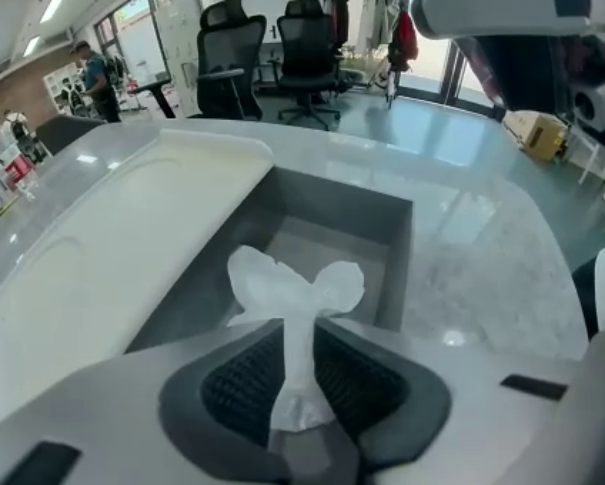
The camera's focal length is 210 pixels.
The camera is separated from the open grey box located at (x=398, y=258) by 0.138 m.
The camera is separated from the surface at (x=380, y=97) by 2.487 m.
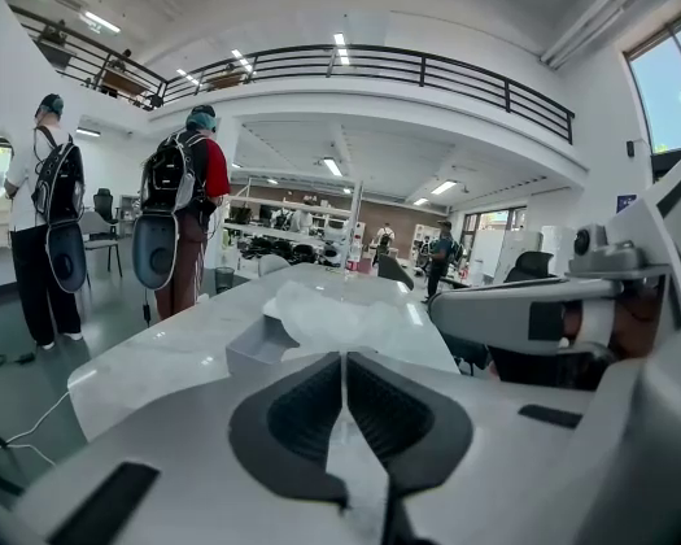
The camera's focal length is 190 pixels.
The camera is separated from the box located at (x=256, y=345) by 0.357 m.
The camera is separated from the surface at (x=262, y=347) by 0.377 m.
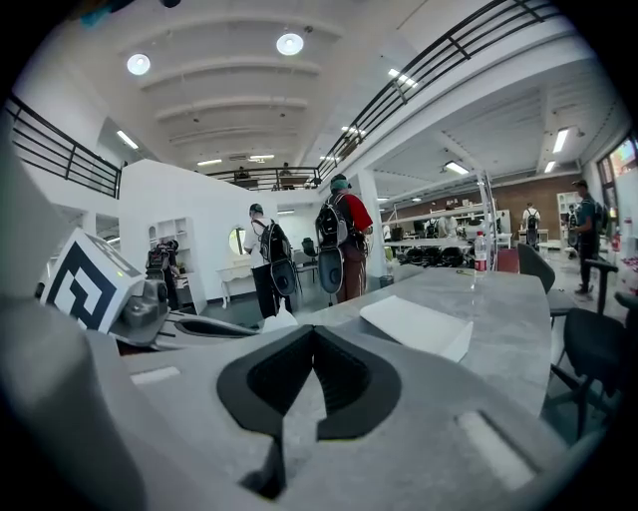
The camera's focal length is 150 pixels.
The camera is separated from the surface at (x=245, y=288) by 3.195 m.
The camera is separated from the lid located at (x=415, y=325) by 0.286 m.
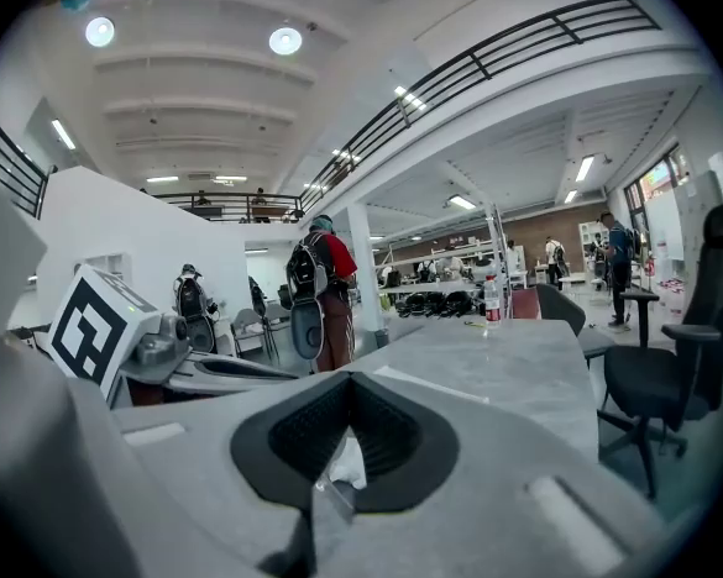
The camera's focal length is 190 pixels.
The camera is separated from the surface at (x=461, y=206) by 3.844 m.
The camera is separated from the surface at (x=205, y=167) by 3.873 m.
